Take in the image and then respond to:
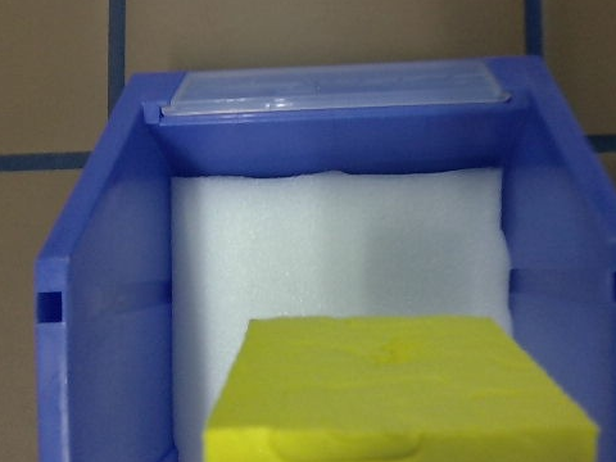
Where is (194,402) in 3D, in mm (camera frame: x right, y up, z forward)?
(-60, -90, 316)

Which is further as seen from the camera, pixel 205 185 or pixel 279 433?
pixel 205 185

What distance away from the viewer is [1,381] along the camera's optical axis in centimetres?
36.6

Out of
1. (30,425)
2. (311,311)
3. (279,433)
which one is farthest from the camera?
(30,425)

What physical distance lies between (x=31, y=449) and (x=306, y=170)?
0.23 m

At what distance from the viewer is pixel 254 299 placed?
1.041ft

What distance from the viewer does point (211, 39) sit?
0.37 m

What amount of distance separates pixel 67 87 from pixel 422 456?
1.143 ft

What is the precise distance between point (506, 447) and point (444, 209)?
22.8cm

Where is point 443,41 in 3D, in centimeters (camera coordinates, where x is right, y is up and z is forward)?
(8.3, 11.6, 35.9)

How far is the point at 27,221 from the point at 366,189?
212 mm

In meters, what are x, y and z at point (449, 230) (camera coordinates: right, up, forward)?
(0.075, 0.000, 0.313)

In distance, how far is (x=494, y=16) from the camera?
359mm

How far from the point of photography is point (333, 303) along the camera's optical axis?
0.31 meters

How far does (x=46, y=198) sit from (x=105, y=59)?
0.307 feet

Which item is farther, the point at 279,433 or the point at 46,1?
the point at 46,1

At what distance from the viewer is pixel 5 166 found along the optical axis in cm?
37.4

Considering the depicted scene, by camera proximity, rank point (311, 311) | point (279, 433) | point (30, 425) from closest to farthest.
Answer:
point (279, 433) < point (311, 311) < point (30, 425)

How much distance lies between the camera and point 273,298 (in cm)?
31.7

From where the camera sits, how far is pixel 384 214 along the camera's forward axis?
0.32 metres

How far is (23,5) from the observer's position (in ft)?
1.25
